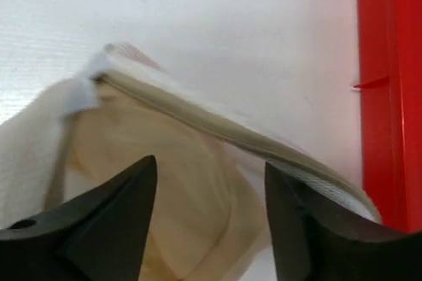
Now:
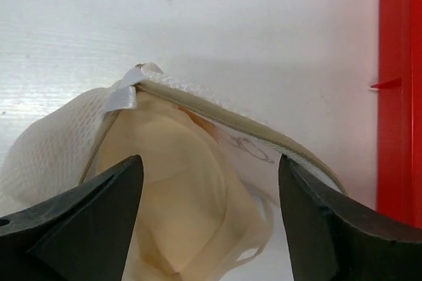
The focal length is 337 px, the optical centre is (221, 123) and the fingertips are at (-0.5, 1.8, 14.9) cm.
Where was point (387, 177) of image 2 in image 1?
[374, 176]
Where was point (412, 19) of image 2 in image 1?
[397, 18]
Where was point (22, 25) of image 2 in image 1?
out of view
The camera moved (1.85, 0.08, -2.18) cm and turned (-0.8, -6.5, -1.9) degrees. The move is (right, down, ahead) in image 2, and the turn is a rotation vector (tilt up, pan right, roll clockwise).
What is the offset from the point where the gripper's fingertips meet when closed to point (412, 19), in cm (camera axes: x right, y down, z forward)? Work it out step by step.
Match in image 1: (397, 18)
Lens distortion: small
Without the rotation = (397, 18) rotated by (0.8, 6.5, 1.9) degrees = (454, 12)
Parallax in x = 454 - 412 = 42 px
Pixels from centre = 454 - 221 = 233 px
Depth = (focal length · move right - pixels from centre · move ahead) / parallax = (337 · 1.85 - 233 · (-2.18)) / 42 = (623.45 - (-507.94)) / 42 = 1131.39 / 42 = 26.9 cm
Right of the camera ≈ 15.4 cm
Down from the camera ≈ -8.5 cm
Offset = (right, down, depth) - fingertips = (15.4, -8.5, 26.9) - (-0.5, 1.8, 14.9) = (15.9, -10.3, 12.0) cm
Is that point where the fingertips would close? no
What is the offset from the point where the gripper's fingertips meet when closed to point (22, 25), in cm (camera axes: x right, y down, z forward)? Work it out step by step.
Match in image 1: out of view, so can't triangulate
Depth by eye ≈ 30.6 cm
Right of the camera ≈ -18.3 cm
Down from the camera ≈ -9.1 cm
Offset = (right, down, depth) - fingertips = (-18.3, -9.1, 30.6) - (-0.5, 1.8, 14.9) = (-17.8, -10.9, 15.7) cm
Is that point where the fingertips would close? no
